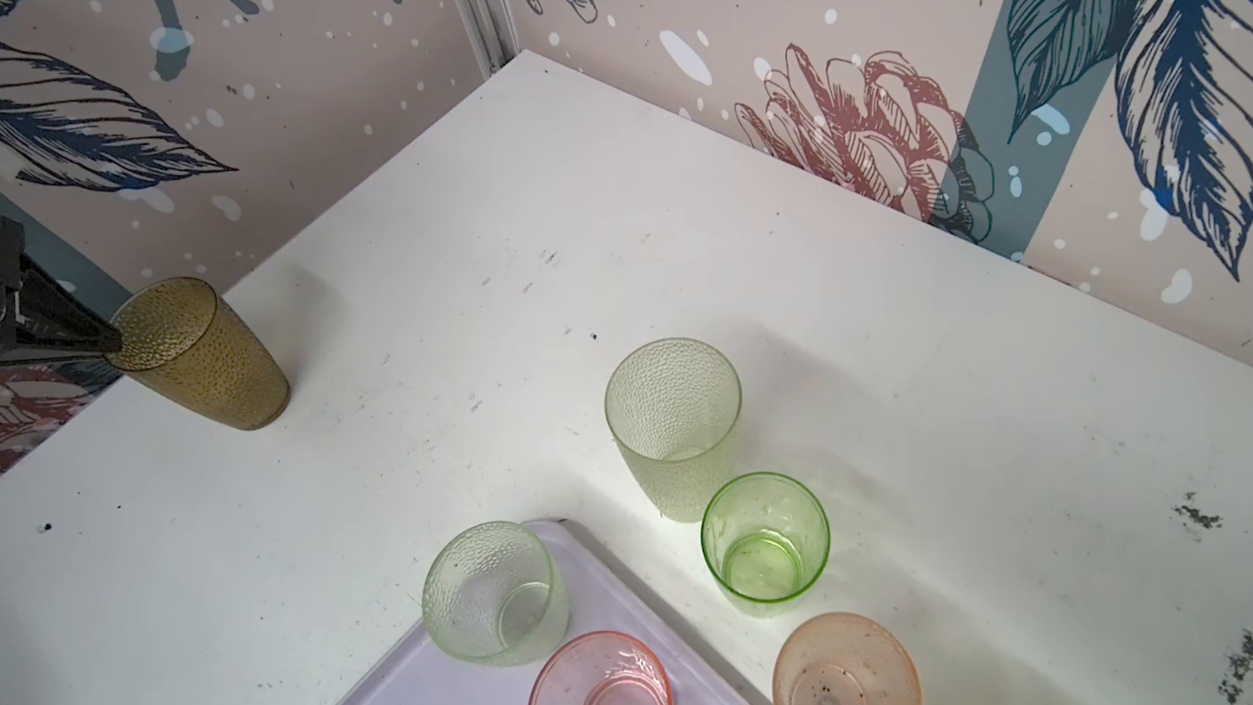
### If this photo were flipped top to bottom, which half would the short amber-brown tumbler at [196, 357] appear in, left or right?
left

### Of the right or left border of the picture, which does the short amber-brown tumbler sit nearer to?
left

